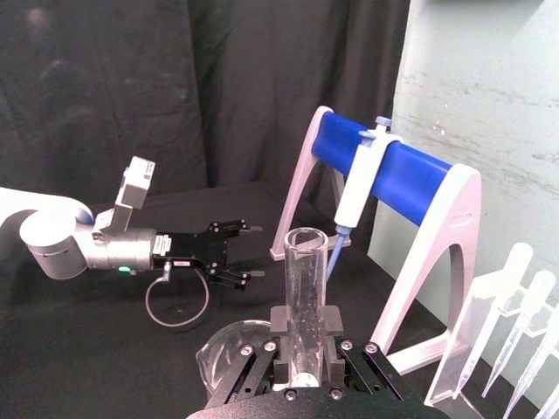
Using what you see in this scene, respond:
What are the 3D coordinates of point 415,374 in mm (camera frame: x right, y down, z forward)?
(174, 209, 435)

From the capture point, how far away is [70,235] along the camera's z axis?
41.3 centimetres

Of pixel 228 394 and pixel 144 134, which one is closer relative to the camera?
pixel 228 394

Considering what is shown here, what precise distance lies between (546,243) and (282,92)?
0.637 m

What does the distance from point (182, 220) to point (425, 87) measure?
2.118ft

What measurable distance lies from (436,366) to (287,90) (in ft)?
2.175

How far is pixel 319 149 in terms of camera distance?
0.541 meters

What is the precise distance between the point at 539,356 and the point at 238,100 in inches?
28.82

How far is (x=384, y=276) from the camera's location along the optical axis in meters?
0.617

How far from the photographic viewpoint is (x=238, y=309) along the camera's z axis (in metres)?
0.523

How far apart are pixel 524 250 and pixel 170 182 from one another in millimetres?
747

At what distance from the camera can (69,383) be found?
1.331 feet

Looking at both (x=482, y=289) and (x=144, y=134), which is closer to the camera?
(x=482, y=289)

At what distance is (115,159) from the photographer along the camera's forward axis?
78.5 centimetres

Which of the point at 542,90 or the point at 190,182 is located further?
the point at 190,182

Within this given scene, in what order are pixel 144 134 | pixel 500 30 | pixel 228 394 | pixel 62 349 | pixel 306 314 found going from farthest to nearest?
pixel 144 134, pixel 500 30, pixel 62 349, pixel 306 314, pixel 228 394

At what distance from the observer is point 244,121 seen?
85.2 centimetres

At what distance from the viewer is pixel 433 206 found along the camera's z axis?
33.1 centimetres

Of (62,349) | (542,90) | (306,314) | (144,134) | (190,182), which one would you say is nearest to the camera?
(306,314)

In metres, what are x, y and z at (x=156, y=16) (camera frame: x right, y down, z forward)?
(-0.242, -0.385, 0.674)

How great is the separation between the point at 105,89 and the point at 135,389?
58.8cm

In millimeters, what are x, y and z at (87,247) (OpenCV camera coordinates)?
(-237, 46, 424)

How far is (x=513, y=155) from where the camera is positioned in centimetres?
65.9
